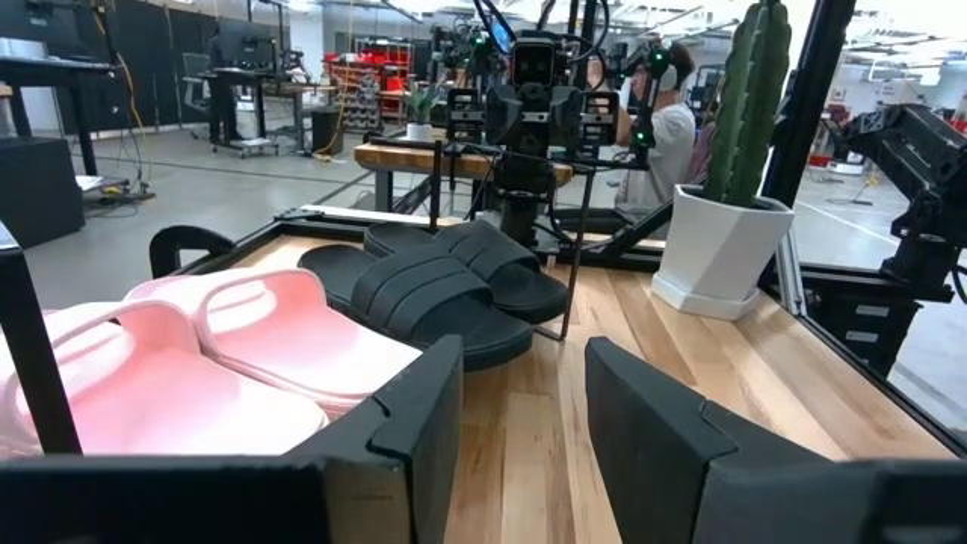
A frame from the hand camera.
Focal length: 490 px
Camera view: the strap at column 414, row 280 left or right of the gripper?
a) right
b) left
Answer: b)
Hey, is the pink slide at column 269, row 330 within 60 cm of your fingertips right now?
a) No
b) Yes
Answer: b)
If the hand keeps moving straight where it points, how far until the fingertips are level with the strap at column 414, row 280?
a) 49 cm
b) 175 cm
c) 26 cm
d) 92 cm
Answer: c)
Estimate the distance from the fingertips to the black slide at column 529, row 292.
a) 33 cm
b) 22 cm
Answer: a)
